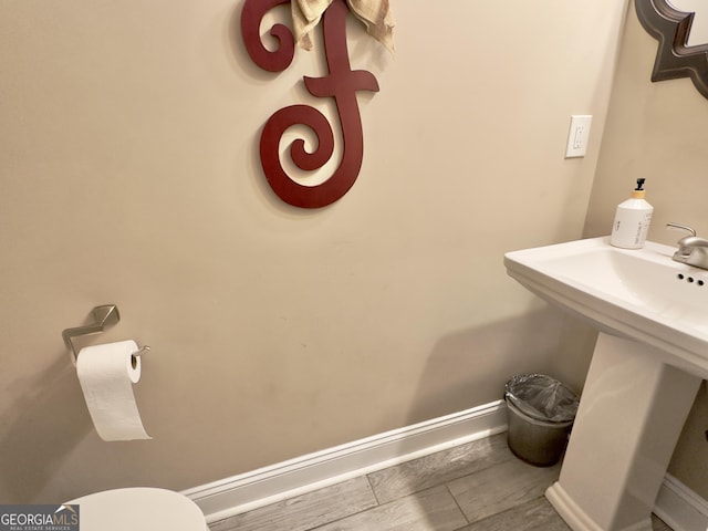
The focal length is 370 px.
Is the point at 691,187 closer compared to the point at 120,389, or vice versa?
the point at 120,389

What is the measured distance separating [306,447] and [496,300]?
0.82m

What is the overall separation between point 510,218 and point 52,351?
51.8 inches

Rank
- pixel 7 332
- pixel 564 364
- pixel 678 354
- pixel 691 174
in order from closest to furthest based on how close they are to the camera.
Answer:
pixel 678 354 < pixel 7 332 < pixel 691 174 < pixel 564 364

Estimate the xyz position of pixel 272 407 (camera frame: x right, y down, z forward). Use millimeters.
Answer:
(-249, 435, 1126)

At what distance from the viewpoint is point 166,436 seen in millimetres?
1044

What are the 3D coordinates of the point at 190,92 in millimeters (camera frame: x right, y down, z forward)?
(-354, -375, 798)

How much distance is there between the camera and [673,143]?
3.34 feet

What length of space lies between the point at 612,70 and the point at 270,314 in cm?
128

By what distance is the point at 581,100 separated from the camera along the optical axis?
1141 millimetres

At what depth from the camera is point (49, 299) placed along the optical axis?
84 centimetres

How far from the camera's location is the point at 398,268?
1.12m

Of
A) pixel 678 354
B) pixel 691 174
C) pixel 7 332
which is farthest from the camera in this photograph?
pixel 691 174

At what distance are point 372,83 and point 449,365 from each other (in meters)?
0.95

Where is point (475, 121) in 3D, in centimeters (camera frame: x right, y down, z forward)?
(34, -41, 105)

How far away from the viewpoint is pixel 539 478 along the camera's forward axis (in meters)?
1.29

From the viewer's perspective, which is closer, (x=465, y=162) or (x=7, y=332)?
(x=7, y=332)

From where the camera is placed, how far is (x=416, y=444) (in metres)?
1.37

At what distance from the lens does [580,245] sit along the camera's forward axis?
109 centimetres

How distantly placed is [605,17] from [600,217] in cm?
60

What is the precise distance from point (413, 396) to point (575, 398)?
2.04ft

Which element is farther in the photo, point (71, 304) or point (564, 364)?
point (564, 364)

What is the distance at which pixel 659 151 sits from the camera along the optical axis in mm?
1053
